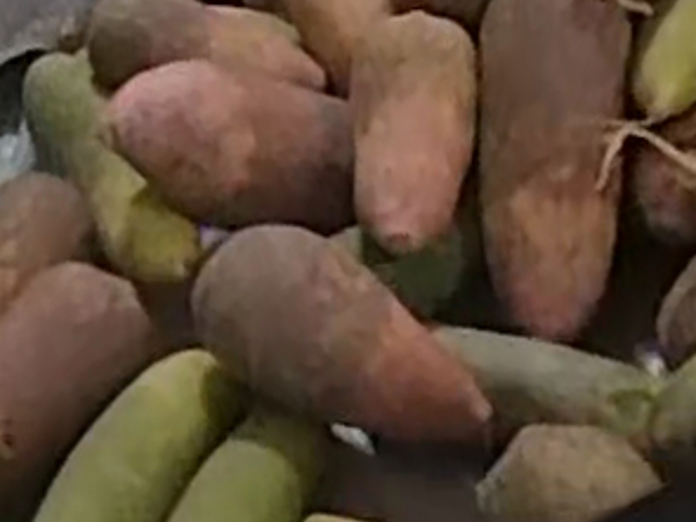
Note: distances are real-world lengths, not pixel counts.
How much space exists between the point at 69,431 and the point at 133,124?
155 millimetres

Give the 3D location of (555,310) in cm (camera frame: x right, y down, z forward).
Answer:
(10.1, 2.4, 78.2)

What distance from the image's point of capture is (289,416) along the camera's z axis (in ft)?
2.295

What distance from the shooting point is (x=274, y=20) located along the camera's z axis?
2.955 feet

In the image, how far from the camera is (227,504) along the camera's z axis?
0.651 m

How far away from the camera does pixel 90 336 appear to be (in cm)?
71.8

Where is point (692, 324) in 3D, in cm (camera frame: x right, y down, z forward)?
(15.9, 3.0, 75.1)

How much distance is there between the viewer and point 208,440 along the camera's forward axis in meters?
0.681

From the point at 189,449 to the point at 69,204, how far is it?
6.61 inches

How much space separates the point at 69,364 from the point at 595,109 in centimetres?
27.9

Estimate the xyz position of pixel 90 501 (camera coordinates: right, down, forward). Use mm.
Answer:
(-112, 105, 661)

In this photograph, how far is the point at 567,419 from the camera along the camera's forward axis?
2.336 feet

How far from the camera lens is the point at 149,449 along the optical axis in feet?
2.230

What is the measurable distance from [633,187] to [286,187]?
0.593 feet

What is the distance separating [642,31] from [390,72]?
12.3 centimetres

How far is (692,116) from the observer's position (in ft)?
2.562

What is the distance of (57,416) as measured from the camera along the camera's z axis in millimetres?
699
